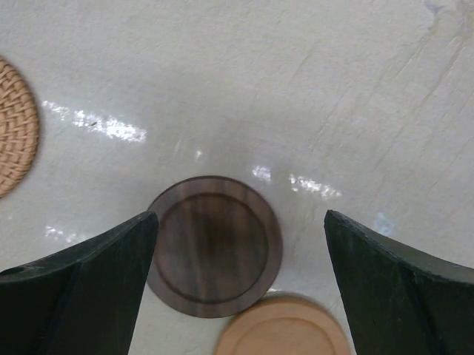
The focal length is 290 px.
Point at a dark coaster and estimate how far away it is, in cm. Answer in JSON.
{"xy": [218, 257], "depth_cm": 18.0}
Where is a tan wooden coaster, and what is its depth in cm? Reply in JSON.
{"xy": [282, 325], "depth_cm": 18.5}
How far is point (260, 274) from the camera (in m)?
0.182
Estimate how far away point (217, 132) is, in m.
0.179
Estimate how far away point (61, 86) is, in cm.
17.2
